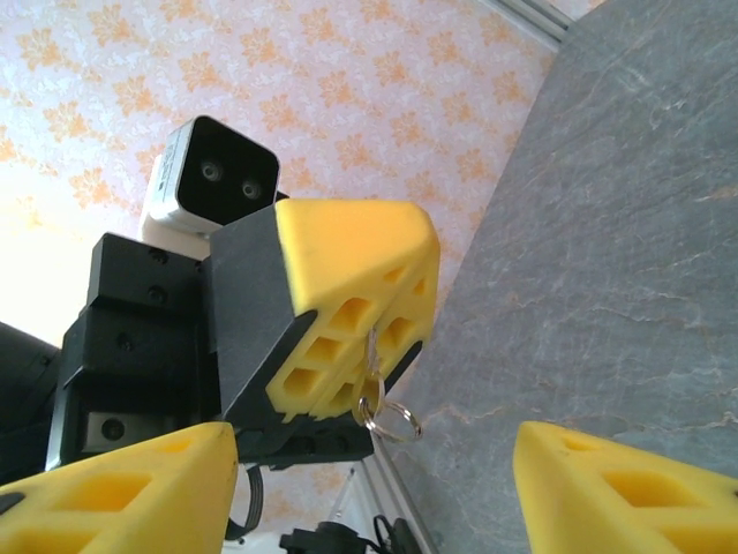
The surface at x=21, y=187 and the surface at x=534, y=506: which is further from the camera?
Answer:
the surface at x=21, y=187
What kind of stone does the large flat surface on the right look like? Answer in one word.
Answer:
Marble
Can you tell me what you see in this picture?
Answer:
Another robot arm with a yellow-tipped gripper is holding small metal rings beside a grey, veined surface, with flowery wallpaper behind it and my own yellow fingers at the bottom.
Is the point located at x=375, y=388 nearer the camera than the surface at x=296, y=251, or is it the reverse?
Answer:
the surface at x=296, y=251
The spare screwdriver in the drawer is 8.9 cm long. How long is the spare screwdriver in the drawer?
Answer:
The spare screwdriver is 8.9 cm long.
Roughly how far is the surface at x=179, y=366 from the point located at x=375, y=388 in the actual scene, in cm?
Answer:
~5.8 centimetres
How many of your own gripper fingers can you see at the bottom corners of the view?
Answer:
Two fingers
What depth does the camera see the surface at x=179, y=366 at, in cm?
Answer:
~13.3 centimetres
